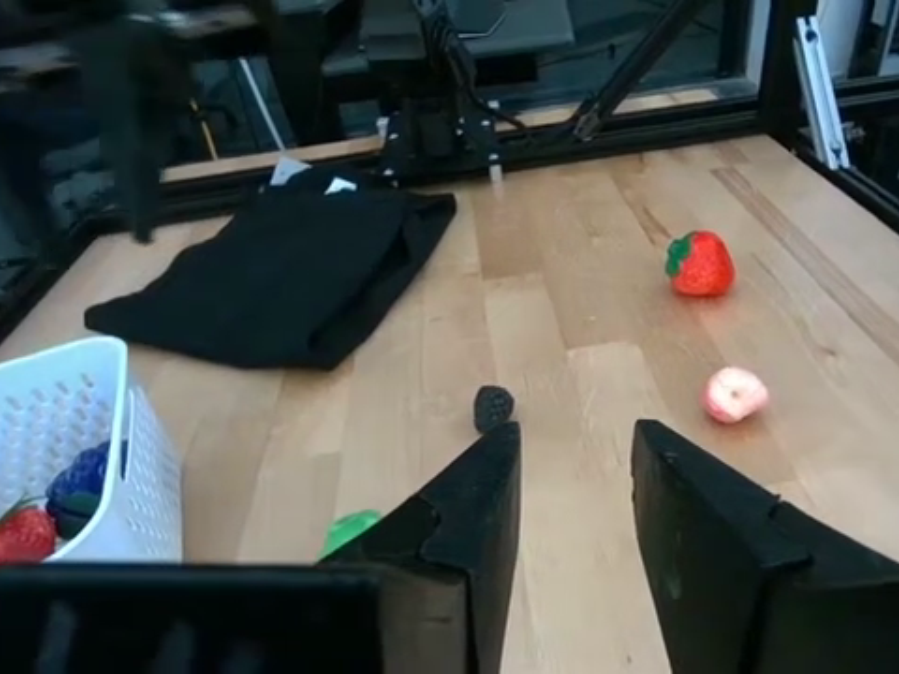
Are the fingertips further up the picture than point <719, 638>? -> Yes.
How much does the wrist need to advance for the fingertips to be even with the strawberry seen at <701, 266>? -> Something like 12.0 inches.
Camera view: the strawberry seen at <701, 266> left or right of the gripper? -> Looks like right.
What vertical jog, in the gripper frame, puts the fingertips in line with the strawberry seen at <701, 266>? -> It's 1.4 inches down in the gripper's frame.
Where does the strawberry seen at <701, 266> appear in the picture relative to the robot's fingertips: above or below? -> The strawberry seen at <701, 266> appears above the robot's fingertips in the picture.
